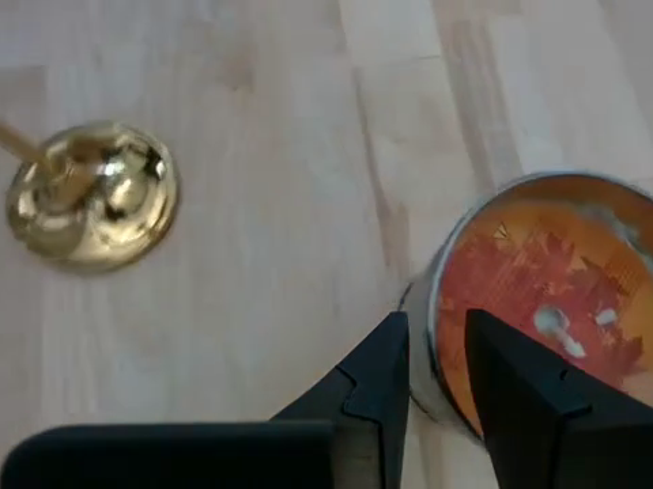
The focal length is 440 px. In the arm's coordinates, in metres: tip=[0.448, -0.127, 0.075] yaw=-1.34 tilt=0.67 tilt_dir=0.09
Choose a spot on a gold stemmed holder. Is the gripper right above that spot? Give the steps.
Gold stemmed holder: at (91, 197)
Where the gripper would land: (430, 327)
Gap right in the picture ≈ -0.122 m
Gap up in the picture ≈ 0.057 m
Picture right, in the arm's axes = (cos(yaw), sin(yaw)) = (cos(-1.34), sin(-1.34)) = (0.229, -0.973)
Picture up, in the arm's axes = (-sin(yaw), cos(yaw)) = (0.973, 0.229)
Move = gap right × picture right + gap up × picture up = -0.122 × (0.229, -0.973) + 0.057 × (0.973, 0.229) = (0.028, 0.132) m
Goal = tip + move = (0.448, -0.127) + (0.028, 0.132) = (0.476, 0.005) m
Length of the move = √(0.028² + 0.132²) = 0.135 m
Lined up (within 0.02 m)? 0.135 ≥ 0.02, so no
